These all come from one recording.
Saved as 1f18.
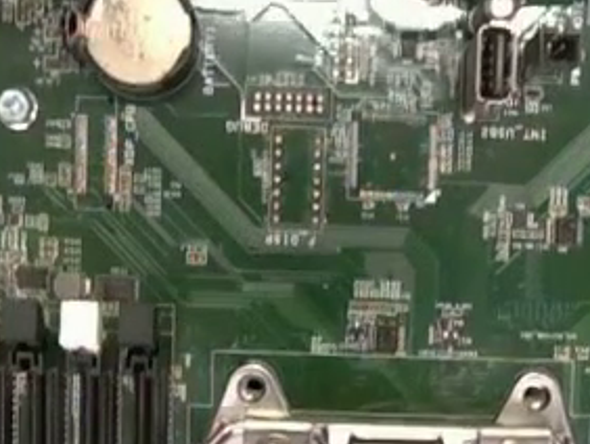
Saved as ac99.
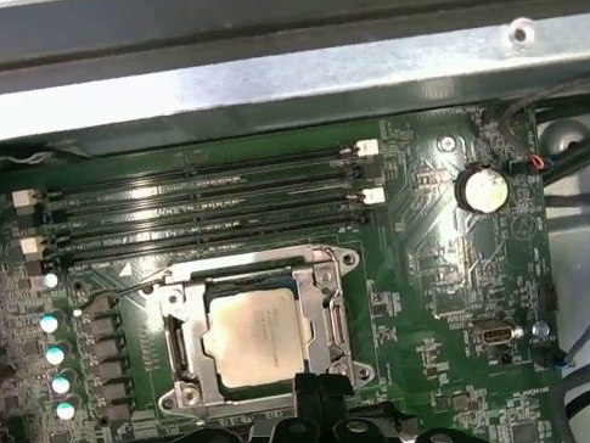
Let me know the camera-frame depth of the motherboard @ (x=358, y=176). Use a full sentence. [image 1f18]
The z-distance from the camera to the motherboard @ (x=358, y=176) is 16.5 centimetres.
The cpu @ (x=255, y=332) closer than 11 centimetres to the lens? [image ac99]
no
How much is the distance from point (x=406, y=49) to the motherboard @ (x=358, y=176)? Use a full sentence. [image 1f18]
The distance separating point (x=406, y=49) and the motherboard @ (x=358, y=176) is roughly 2.6 centimetres.
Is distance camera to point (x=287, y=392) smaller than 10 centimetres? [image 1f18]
no
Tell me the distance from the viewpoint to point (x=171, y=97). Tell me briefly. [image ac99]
The depth of point (x=171, y=97) is 7.2 centimetres.
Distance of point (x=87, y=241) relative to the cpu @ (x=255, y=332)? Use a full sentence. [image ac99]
As the crow flies, the cpu @ (x=255, y=332) to point (x=87, y=241) is 8.9 centimetres.
